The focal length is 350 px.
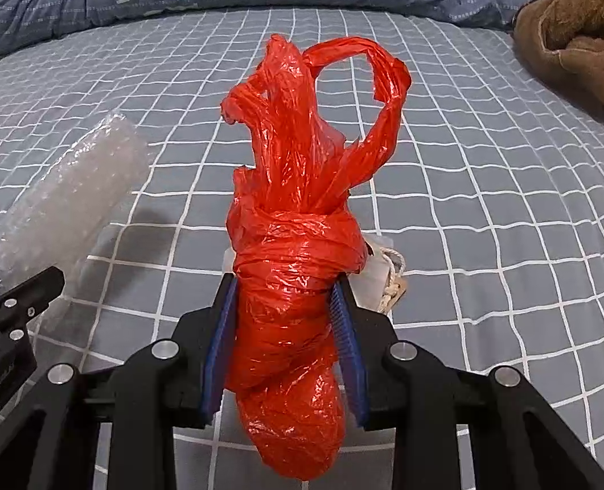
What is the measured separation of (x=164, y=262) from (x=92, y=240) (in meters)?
0.07

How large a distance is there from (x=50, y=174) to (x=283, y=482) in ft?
0.67

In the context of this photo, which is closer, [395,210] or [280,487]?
[280,487]

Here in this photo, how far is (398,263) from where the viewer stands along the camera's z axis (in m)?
0.24

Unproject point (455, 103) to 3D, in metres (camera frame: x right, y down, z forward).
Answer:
(0.194, -0.171, 0.382)

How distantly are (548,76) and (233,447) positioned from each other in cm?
62.1

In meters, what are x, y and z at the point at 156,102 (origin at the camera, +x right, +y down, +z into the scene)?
(-0.184, -0.176, 0.387)

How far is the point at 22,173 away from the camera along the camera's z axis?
30.0 cm

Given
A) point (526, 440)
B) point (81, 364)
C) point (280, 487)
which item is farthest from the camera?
point (81, 364)

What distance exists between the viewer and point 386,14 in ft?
2.00

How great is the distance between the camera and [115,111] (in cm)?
37.5

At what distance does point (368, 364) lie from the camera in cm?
7.5

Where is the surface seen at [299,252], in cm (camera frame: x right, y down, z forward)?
(-0.1, 0.2, 10.8)

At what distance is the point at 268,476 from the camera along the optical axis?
0.15 meters

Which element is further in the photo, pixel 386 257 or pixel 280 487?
pixel 386 257

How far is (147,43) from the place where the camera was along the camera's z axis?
54.0cm

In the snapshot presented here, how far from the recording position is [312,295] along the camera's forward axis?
0.11 meters

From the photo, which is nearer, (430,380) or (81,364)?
(430,380)

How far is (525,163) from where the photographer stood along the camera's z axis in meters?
0.30

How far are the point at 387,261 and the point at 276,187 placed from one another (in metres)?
0.12

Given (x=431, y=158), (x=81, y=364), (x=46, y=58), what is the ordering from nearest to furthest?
(x=81, y=364), (x=431, y=158), (x=46, y=58)

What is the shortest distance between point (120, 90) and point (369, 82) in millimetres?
349

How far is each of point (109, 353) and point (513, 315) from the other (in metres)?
0.27
